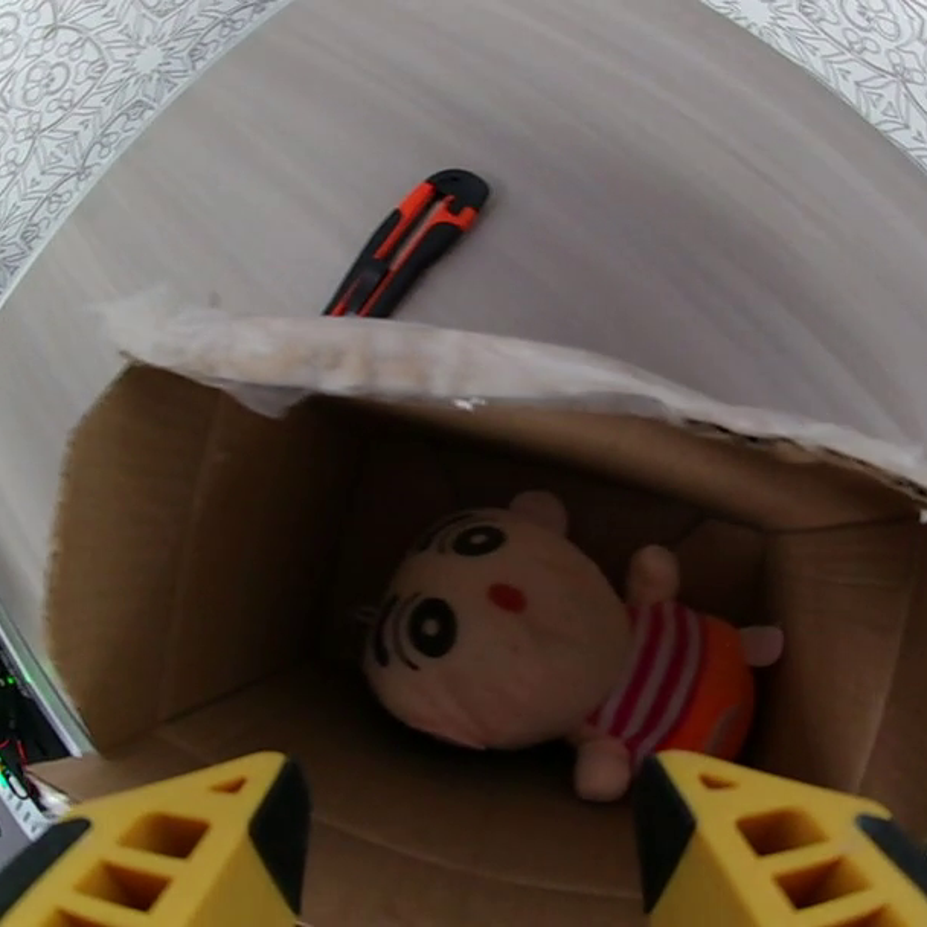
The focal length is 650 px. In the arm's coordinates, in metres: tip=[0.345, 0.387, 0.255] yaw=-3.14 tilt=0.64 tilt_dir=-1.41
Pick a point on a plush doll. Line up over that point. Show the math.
Plush doll: pixel (503, 645)
Where the gripper would land: (529, 662)
Gap right in the image ≈ -0.009 m
Gap up in the image ≈ 0.006 m
Image right, in the arm's axes = (cos(yaw), sin(yaw)) = (cos(-3.14), sin(-3.14)) = (-1.000, -0.002)
Image up, in the arm's axes = (-sin(yaw), cos(yaw)) = (0.002, -1.000)
Move = gap right · image right + gap up · image up = -0.009 · (-1.000, -0.002) + 0.006 · (0.002, -1.000) = (0.009, -0.006) m
New position = tip + move = (0.345, 0.387) + (0.009, -0.006) = (0.354, 0.381) m
Length of the move = √(0.009² + (-0.006)²) = 0.011 m
Lined up to begin with (within 0.02 m)? 0.011 < 0.02, so yes
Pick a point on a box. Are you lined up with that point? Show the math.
Box: pixel (227, 532)
Where the gripper would land: (529, 662)
Gap right in the image ≈ -0.104 m
Gap up in the image ≈ 0.045 m
Image right, in the arm's axes = (cos(yaw), sin(yaw)) = (cos(-3.14), sin(-3.14)) = (-1.000, -0.002)
Image up, in the arm's axes = (-sin(yaw), cos(yaw)) = (0.002, -1.000)
Move = gap right · image right + gap up · image up = -0.104 · (-1.000, -0.002) + 0.045 · (0.002, -1.000) = (0.104, -0.045) m
New position = tip + move = (0.345, 0.387) + (0.104, -0.045) = (0.449, 0.342) m
Length of the move = √(0.104² + (-0.045)²) = 0.113 m
Lined up (within 0.02 m)? 0.113 ≥ 0.02, so no
